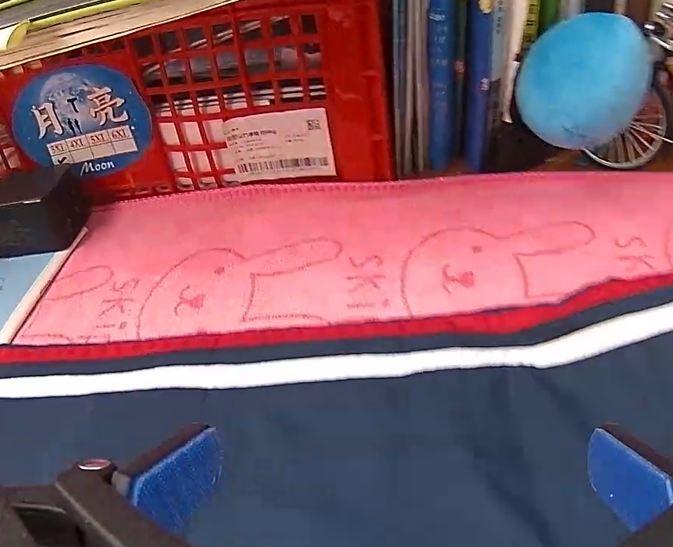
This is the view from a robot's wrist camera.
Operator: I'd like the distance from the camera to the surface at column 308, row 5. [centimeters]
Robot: roughly 26.0 centimeters
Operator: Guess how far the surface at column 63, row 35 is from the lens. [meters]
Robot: roughly 0.204 meters
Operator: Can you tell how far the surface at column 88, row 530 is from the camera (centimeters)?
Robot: roughly 7.7 centimeters
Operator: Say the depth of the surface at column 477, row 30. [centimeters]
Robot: roughly 27.6 centimeters
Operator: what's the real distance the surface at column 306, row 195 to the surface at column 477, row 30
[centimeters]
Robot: roughly 12.9 centimeters
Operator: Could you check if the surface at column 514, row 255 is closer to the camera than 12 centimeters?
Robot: no
